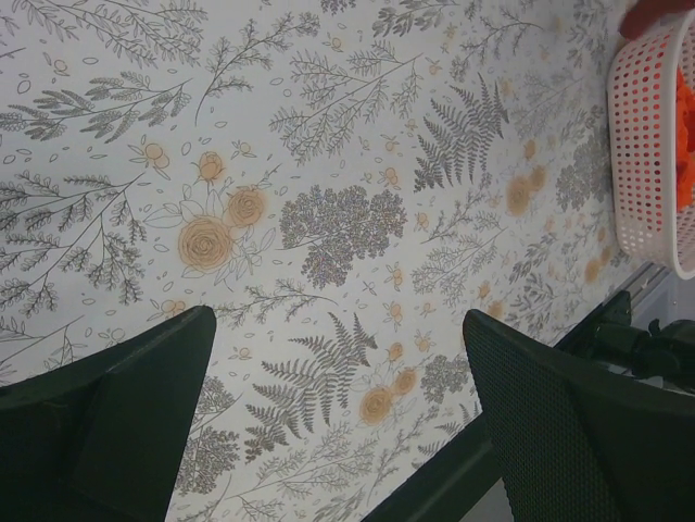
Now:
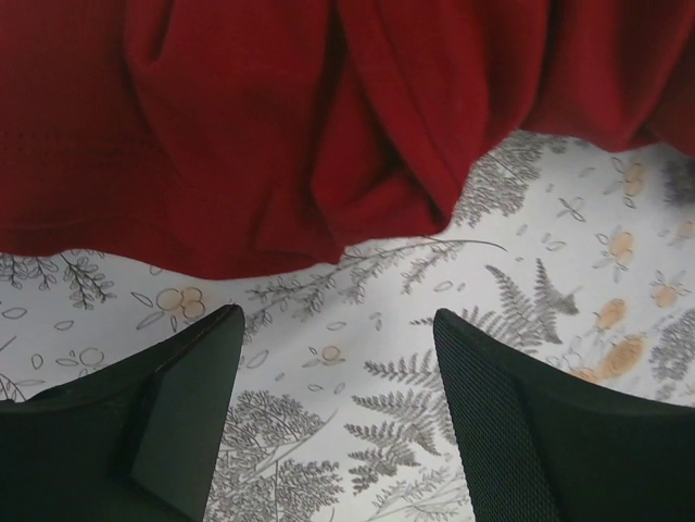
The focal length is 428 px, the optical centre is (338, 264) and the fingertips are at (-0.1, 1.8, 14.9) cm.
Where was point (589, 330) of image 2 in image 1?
[384, 360]
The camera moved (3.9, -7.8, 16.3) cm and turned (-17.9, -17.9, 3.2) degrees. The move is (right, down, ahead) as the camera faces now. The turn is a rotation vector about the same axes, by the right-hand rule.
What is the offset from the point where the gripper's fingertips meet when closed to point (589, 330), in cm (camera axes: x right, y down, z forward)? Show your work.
In image 1: (384, 360)
Lens distortion: small
Without the rotation = (384, 360) rotated by (17.9, 17.9, -3.2) degrees = (529, 219)
Shift in y = 219 - 330 = -111 px
Pixels from centre = 219 - 264 = -45 px
Depth = (focal length * move down - pixels from centre * move ahead) / shift = (428 * (-7.8) - (-45) * 16.3) / (-111) = (-3338.4 - (-733.5)) / (-111) = -2604.9 / (-111) = 23.5 cm
Right of the camera = (x - centre x) * depth / focal length = (589 - 338) * 23.5 / 428 = 13.8 cm
Down from the camera = (y - centre y) * depth / focal length = (330 - 264) * 23.5 / 428 = 3.6 cm
From the fingertips = (right, down, depth) - fingertips = (13.8, 3.6, 23.5) - (-0.1, 1.8, 14.9) = (13.9, 1.8, 8.6) cm
If I closed now, would that point be between the fingertips? no
